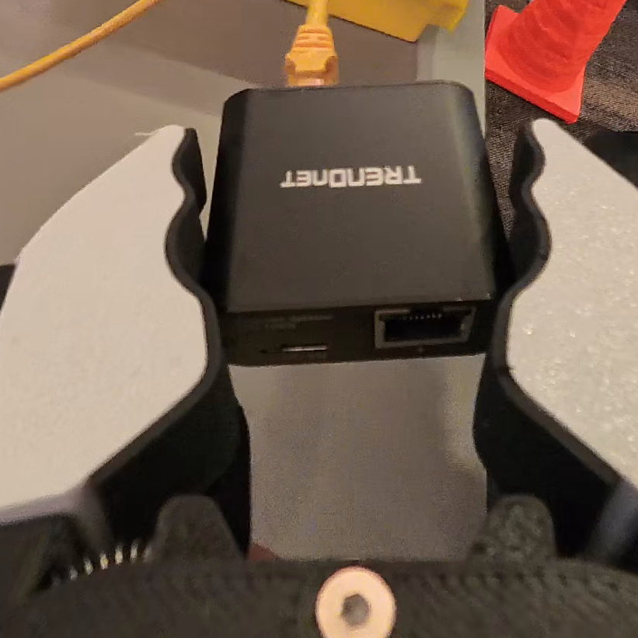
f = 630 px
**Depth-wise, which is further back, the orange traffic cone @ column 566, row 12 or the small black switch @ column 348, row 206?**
The orange traffic cone

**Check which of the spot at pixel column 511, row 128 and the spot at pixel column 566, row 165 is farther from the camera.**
The spot at pixel column 511, row 128

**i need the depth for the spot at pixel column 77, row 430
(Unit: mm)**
About 73 millimeters

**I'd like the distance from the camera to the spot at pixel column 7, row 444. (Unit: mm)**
About 72 millimeters

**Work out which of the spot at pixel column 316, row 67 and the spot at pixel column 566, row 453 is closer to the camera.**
The spot at pixel column 566, row 453

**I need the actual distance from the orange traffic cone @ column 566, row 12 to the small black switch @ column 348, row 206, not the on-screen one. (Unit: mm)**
About 1523 millimeters

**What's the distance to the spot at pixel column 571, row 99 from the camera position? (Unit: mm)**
About 1511 millimeters

